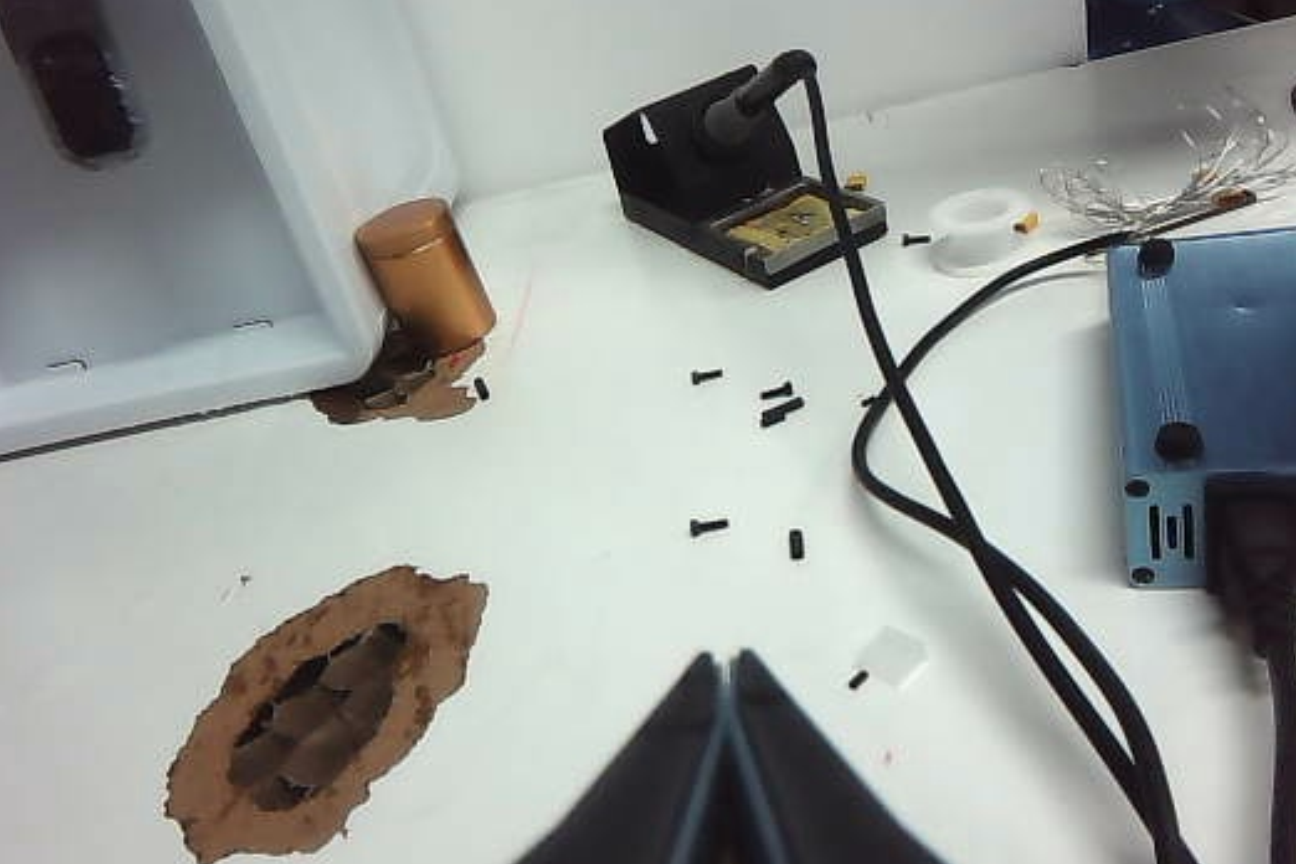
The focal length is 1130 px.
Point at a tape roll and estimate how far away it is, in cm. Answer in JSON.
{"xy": [974, 224], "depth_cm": 50.4}
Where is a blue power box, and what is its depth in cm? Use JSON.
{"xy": [1289, 368], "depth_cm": 33.1}
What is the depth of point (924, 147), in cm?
65.9
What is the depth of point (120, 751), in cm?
35.8
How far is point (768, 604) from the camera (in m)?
0.35
